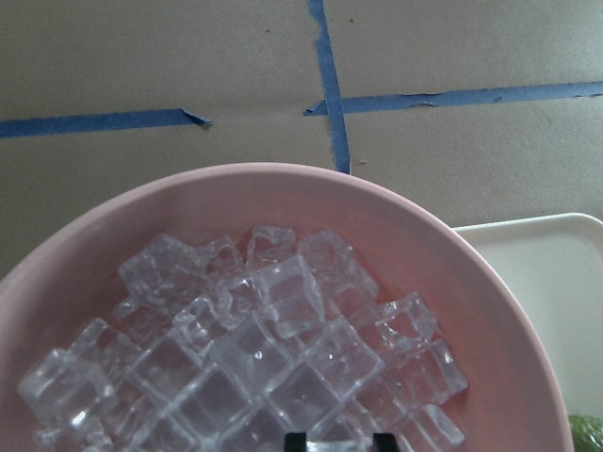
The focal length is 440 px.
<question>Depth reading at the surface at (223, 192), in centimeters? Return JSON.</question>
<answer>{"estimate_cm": 15.5}</answer>
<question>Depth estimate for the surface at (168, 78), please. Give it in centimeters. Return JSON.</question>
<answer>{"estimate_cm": 25.2}</answer>
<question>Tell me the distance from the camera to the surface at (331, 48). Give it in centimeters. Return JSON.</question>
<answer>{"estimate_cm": 27.4}</answer>
